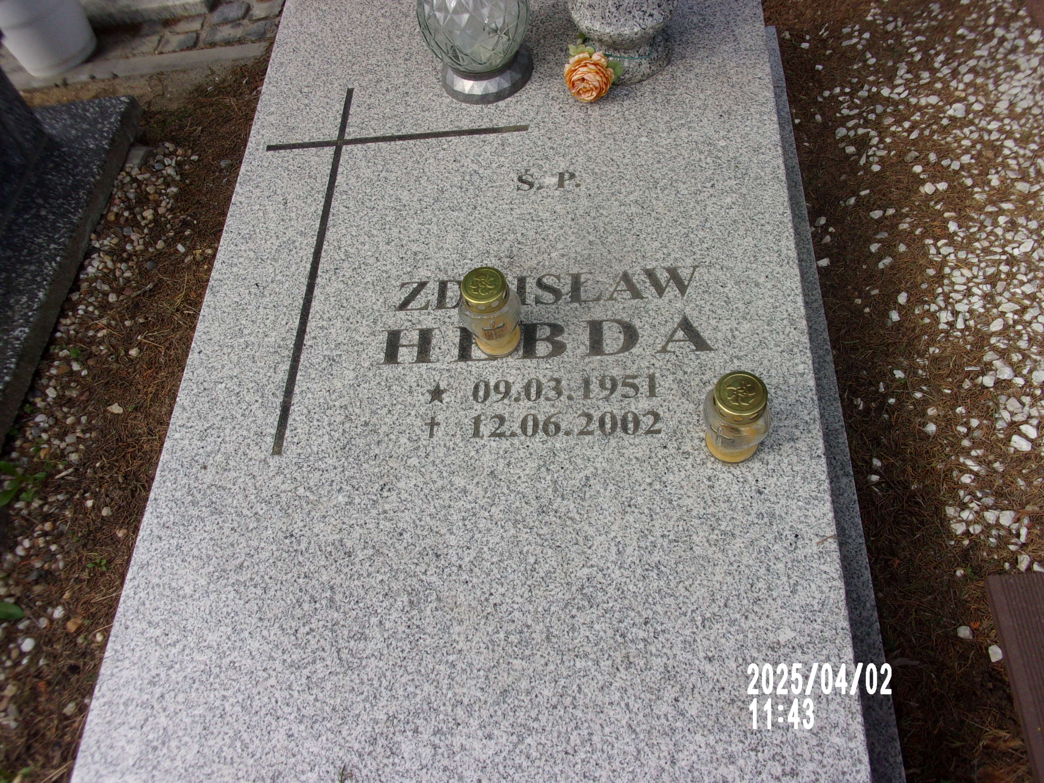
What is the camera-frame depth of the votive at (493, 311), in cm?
109.7
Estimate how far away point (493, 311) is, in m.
1.058
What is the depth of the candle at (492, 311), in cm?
109.7
